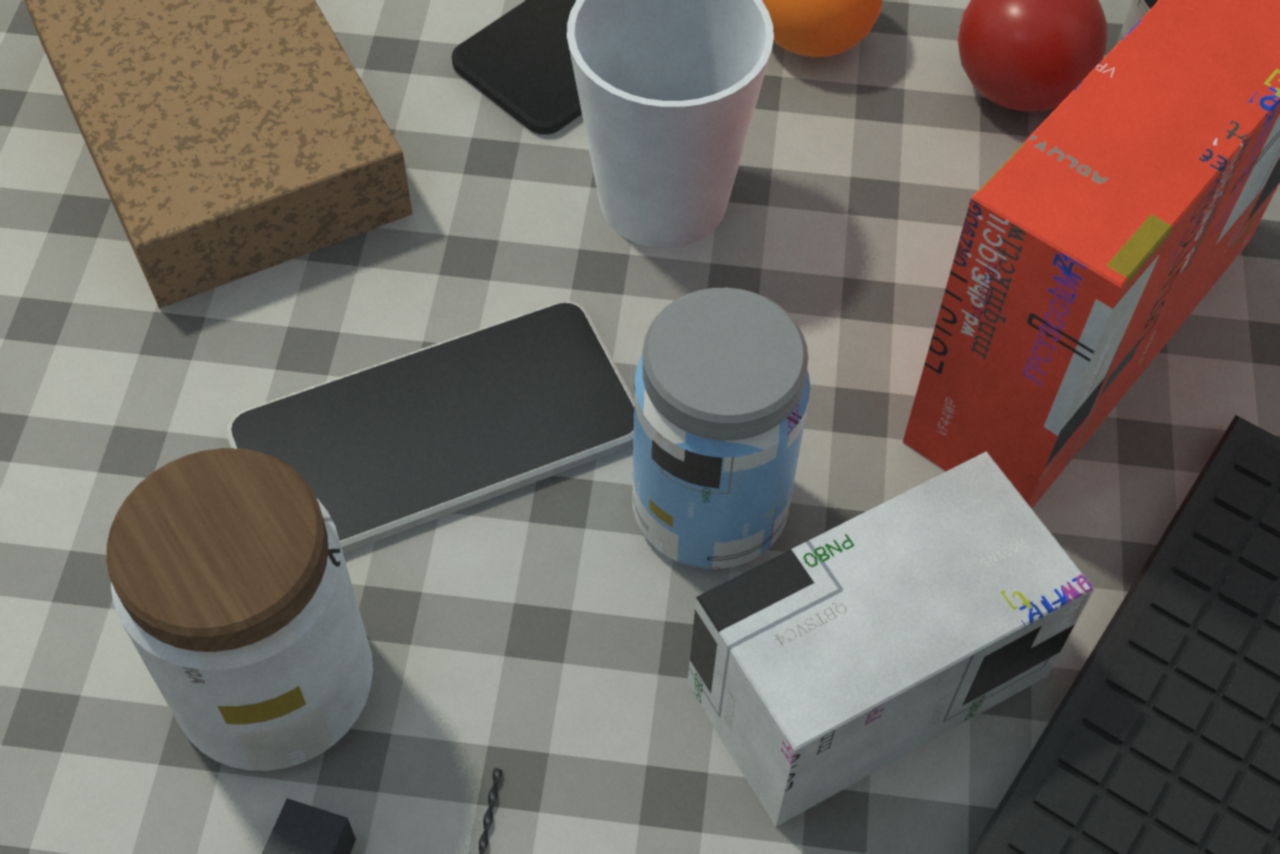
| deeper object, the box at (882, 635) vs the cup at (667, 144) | The cup |
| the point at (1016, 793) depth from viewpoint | 58.6cm |
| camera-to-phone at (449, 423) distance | 67.3cm |
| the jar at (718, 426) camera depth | 56.0cm |
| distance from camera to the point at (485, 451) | 66.6cm |
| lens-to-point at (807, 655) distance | 54.8cm |
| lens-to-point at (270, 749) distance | 57.9cm |
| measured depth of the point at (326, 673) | 55.9cm |
